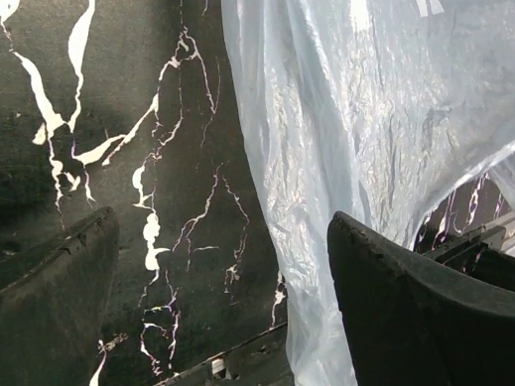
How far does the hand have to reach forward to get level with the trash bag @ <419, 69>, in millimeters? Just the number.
144
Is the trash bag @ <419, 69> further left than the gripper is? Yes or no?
no
